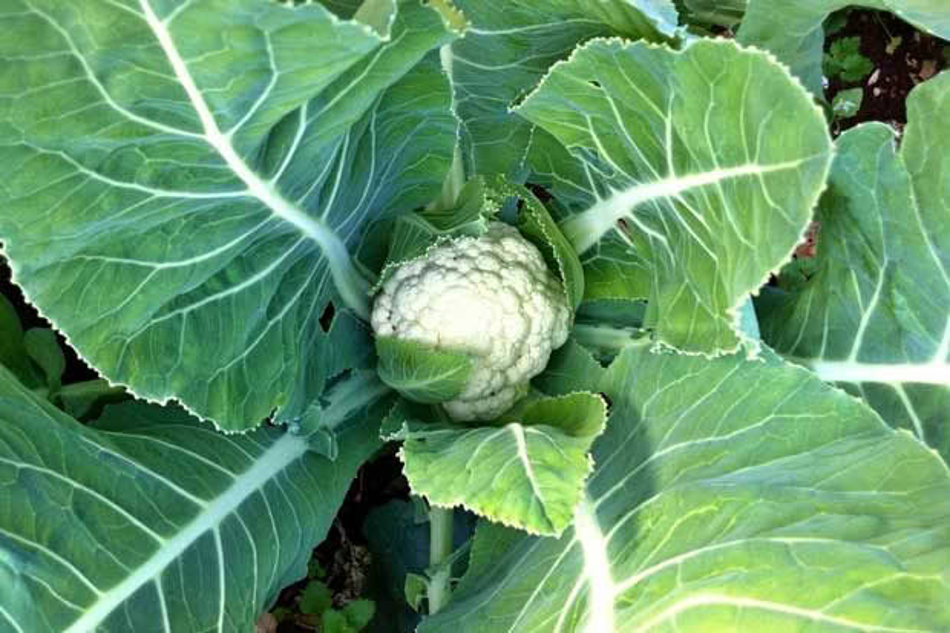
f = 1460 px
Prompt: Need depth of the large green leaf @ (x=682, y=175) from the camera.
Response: Its depth is about 0.926 meters.

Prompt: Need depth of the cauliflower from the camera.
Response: Its depth is about 1.026 meters.

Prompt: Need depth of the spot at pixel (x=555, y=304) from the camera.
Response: Its depth is about 1.067 meters.

